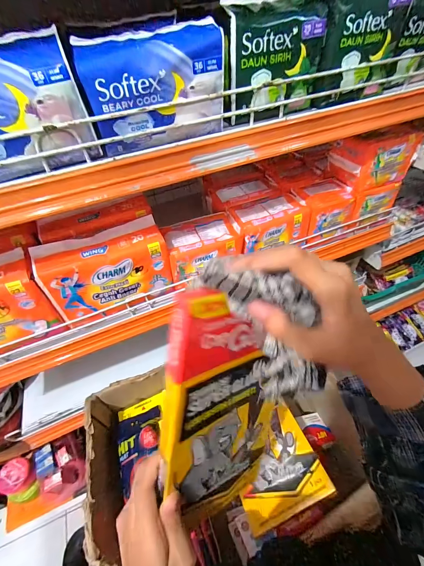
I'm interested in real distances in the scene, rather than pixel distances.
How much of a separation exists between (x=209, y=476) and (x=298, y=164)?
2.028ft

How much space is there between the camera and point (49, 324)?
41.5 cm

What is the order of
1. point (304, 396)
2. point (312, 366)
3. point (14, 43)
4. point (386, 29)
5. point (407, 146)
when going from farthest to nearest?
point (304, 396) → point (407, 146) → point (386, 29) → point (14, 43) → point (312, 366)

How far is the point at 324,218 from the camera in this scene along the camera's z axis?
1.612ft

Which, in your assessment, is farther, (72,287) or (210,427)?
(72,287)

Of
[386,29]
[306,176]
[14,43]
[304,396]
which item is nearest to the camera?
[14,43]

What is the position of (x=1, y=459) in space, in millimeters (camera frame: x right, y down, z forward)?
(-622, 521, 793)

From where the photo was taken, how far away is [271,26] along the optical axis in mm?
276

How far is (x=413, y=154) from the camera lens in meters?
0.484

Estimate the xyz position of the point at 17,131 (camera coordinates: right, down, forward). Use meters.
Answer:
(-0.179, -0.139, 0.247)

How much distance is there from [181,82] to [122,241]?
0.211 metres

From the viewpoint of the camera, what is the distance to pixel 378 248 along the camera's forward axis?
2.164ft

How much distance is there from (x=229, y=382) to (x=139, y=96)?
0.285 meters

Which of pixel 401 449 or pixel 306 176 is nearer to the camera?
pixel 401 449

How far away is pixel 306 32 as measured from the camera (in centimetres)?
29.2

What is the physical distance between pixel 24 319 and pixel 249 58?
1.461 feet

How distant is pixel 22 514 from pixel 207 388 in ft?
3.209

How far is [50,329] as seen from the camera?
0.421m

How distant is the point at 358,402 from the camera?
0.266 metres

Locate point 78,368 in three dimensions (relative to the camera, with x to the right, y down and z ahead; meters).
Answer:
(-0.329, 0.210, 0.661)

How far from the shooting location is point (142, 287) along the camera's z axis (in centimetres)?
43.7

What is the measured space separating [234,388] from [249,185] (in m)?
0.417
